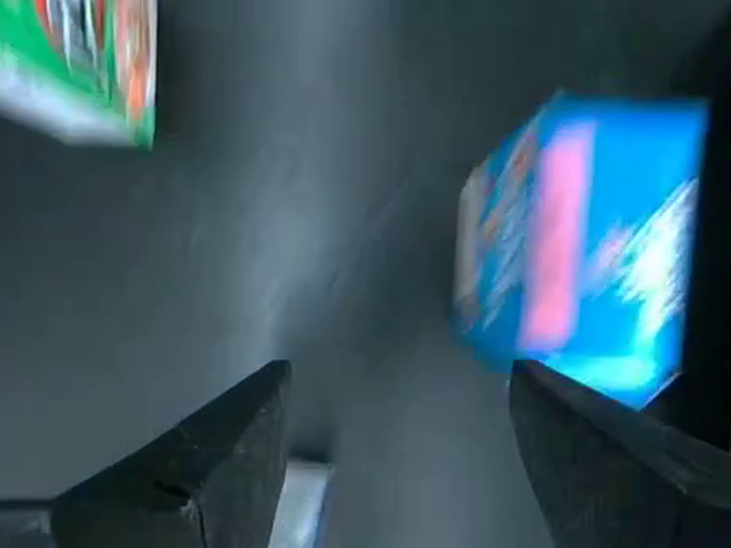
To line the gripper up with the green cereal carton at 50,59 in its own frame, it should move 11 cm to the left and 7 cm up.
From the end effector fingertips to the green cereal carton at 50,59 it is 16 cm.
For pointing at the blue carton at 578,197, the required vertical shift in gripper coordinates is up.
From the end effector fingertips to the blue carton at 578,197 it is 7 cm.
